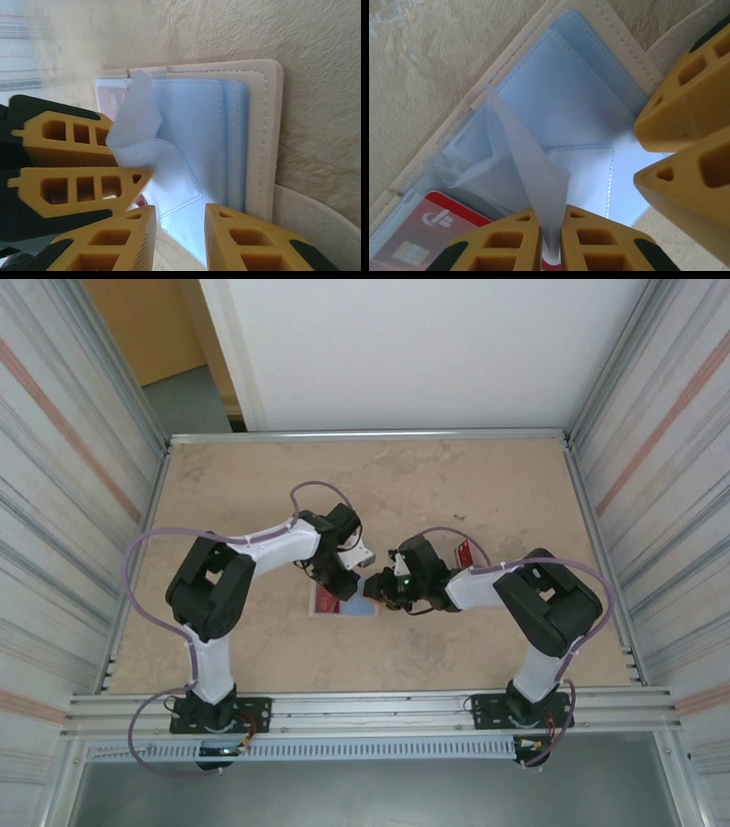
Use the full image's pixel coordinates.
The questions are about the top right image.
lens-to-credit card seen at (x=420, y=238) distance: 3.7 in
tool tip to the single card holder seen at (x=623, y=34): 3.1 in
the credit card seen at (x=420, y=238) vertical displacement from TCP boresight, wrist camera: down: 0.4 in
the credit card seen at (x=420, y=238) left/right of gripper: left
